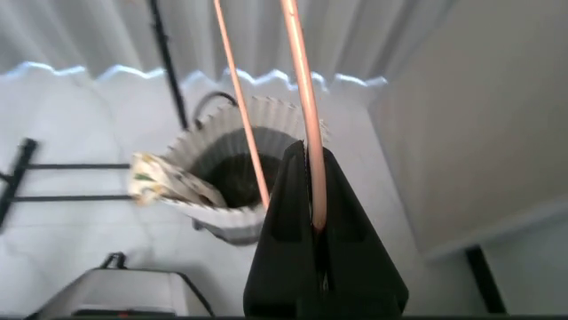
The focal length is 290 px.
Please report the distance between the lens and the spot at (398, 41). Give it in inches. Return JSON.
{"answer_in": 54.6}
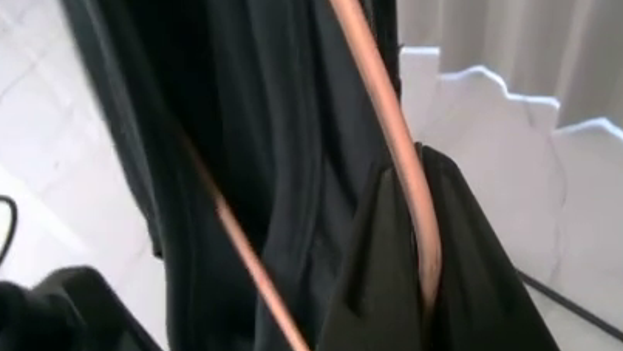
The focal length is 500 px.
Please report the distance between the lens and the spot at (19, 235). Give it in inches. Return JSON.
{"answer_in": 59.9}
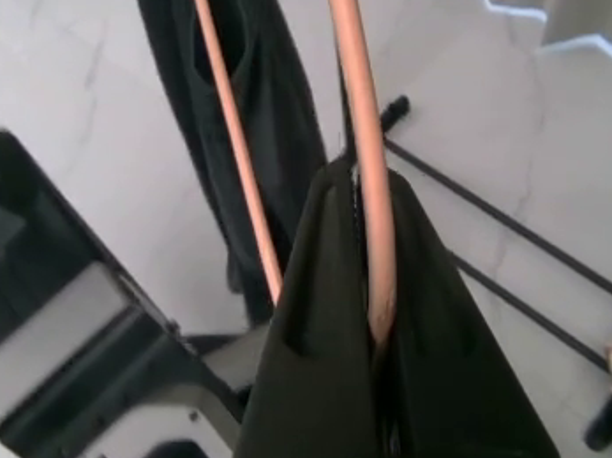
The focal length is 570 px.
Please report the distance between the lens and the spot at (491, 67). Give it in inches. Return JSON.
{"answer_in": 55.6}
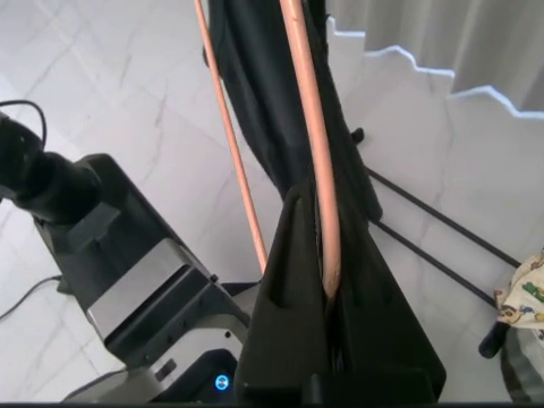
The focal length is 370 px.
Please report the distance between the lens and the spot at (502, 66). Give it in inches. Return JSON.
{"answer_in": 49.1}
